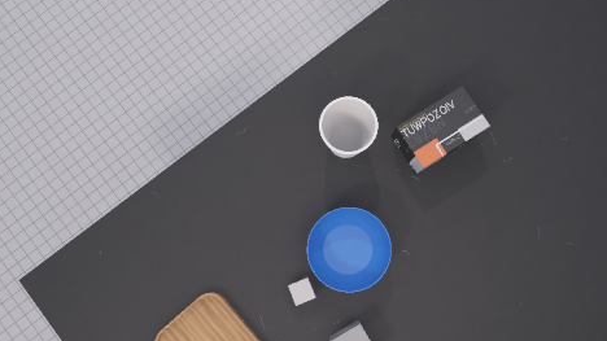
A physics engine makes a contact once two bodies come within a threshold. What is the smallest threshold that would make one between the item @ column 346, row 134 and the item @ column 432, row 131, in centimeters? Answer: 3
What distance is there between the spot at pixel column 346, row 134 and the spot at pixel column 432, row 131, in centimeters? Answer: 12
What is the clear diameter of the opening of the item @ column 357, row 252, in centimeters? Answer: 10
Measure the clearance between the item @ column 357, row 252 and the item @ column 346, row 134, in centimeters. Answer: 7
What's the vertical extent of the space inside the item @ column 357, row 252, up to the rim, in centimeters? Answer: 5
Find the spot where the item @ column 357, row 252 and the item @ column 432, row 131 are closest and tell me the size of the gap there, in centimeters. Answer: 8
